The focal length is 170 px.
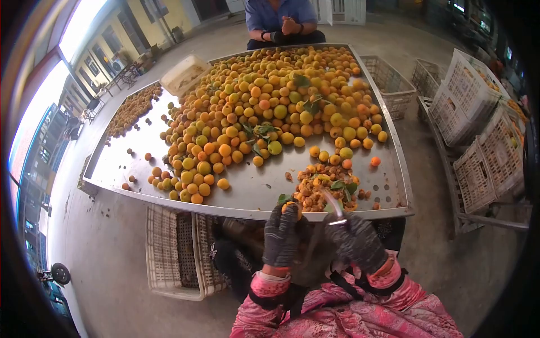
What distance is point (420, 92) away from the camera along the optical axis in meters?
0.966

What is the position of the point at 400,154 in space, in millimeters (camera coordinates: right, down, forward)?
(404, -19, 441)

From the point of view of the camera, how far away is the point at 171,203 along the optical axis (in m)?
0.511

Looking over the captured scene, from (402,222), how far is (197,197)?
26.02 inches

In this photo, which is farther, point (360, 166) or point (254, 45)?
point (254, 45)

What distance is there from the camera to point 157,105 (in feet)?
3.221

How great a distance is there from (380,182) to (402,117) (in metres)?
0.832

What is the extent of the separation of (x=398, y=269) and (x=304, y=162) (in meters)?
0.444

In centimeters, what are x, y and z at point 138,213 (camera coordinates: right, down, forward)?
(-110.2, 42.9, 103.7)

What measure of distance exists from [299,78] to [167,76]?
0.954m

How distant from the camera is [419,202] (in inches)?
25.42

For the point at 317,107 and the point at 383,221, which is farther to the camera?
the point at 317,107

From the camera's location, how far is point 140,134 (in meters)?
0.885

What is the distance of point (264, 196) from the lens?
523mm

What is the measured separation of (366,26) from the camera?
186.6cm

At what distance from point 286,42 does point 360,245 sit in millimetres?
1060

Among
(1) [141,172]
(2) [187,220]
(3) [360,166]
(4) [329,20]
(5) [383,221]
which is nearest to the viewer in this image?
(5) [383,221]

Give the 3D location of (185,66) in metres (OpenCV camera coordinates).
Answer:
(-0.628, -0.672, 0.979)

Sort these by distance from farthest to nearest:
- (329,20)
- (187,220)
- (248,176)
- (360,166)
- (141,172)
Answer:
(329,20) > (187,220) > (141,172) > (248,176) > (360,166)

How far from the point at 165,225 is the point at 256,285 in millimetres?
811

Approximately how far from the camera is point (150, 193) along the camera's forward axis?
610 millimetres

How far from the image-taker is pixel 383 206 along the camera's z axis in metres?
0.429
